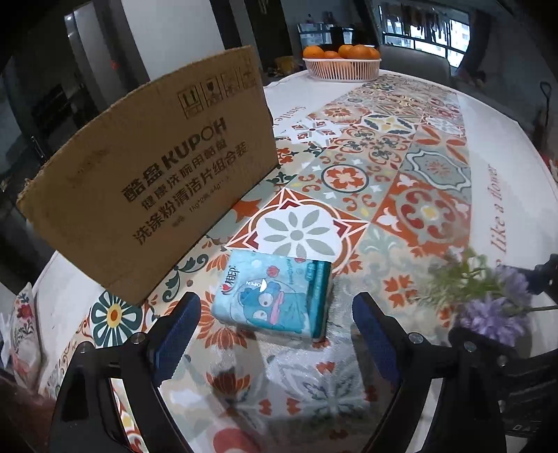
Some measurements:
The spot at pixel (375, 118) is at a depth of 12.1 inches.
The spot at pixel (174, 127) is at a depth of 5.2 inches.
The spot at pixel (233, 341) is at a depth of 5.6 inches.
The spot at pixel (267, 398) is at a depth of 4.4 inches.
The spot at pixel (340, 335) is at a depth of 5.1 inches.
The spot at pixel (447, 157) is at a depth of 8.6 inches.
